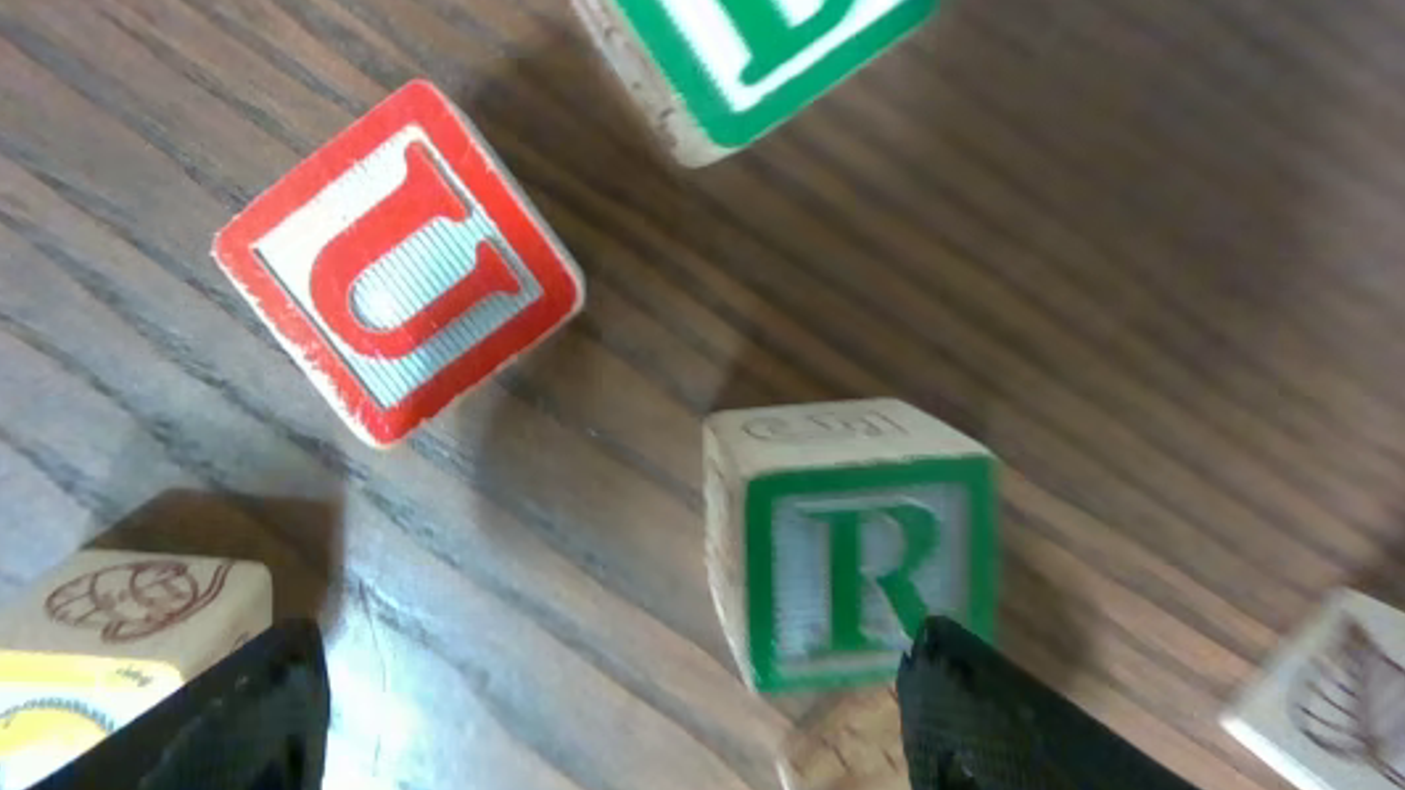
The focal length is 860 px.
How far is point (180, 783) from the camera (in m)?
0.07
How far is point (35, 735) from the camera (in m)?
0.10
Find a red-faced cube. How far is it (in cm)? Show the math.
Pixel: (394, 257)
Edge pixels: (316, 155), (484, 379)
Span in the image = sqrt((484 - 316)^2 + (379 - 155)^2) = 280 px
True span: about 2.9 cm
Depth = focal length * true span / span in the image = 860 * 2.9 / 280 = 8.9 cm
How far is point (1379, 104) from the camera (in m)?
0.12
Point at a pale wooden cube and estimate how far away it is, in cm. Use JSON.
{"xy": [130, 619], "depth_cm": 10.8}
